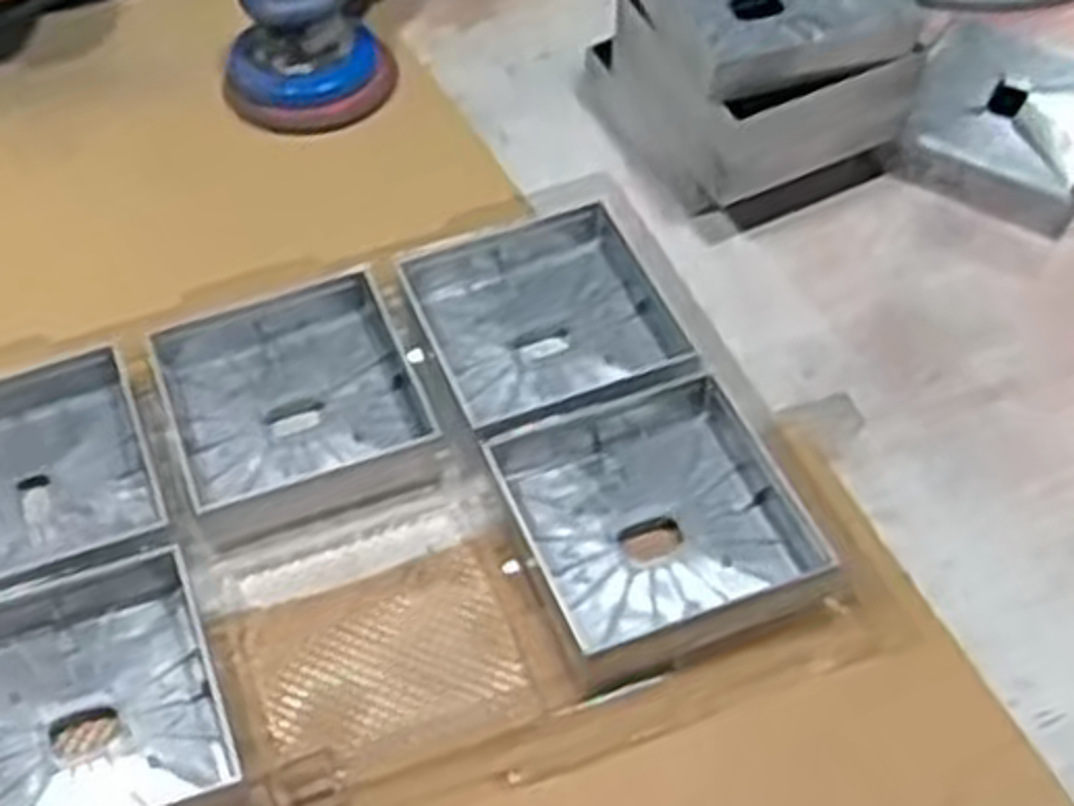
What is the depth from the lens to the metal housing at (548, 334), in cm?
82.3
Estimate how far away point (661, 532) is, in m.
0.709
